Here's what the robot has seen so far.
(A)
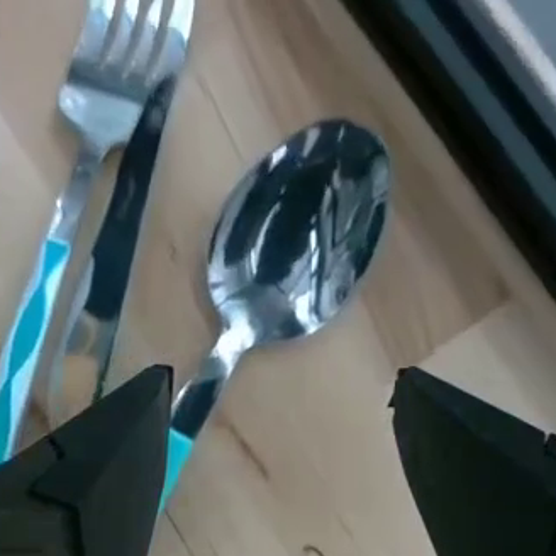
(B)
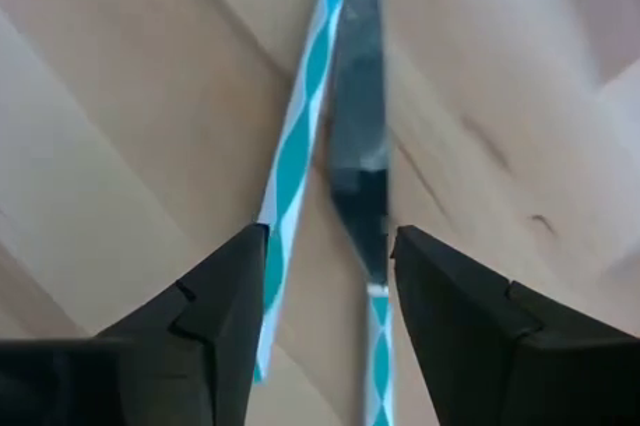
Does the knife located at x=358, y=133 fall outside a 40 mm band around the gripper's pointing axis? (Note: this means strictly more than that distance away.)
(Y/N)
N

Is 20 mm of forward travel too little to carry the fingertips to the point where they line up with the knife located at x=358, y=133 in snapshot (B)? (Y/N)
Y

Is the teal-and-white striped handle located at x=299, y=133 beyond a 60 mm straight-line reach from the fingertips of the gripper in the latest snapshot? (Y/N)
N

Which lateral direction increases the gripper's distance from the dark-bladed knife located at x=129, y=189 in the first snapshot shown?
right

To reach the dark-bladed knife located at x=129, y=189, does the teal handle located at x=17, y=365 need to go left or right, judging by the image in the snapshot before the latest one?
right

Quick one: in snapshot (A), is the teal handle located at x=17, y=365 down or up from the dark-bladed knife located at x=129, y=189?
down

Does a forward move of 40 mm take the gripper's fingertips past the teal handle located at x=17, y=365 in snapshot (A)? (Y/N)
Y

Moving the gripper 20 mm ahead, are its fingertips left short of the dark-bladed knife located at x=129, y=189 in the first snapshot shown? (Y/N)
Y

